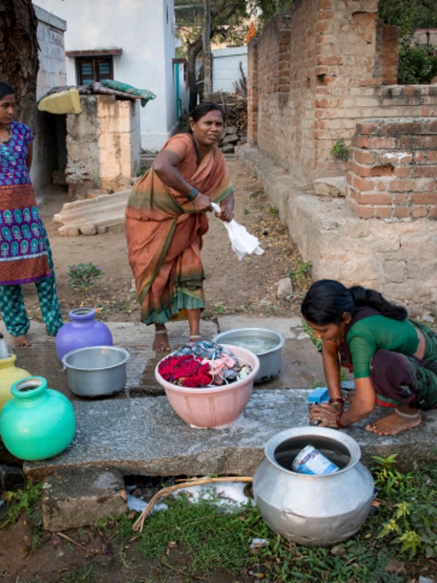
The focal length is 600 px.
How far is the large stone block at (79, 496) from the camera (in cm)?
256.8
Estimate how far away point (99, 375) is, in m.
3.31
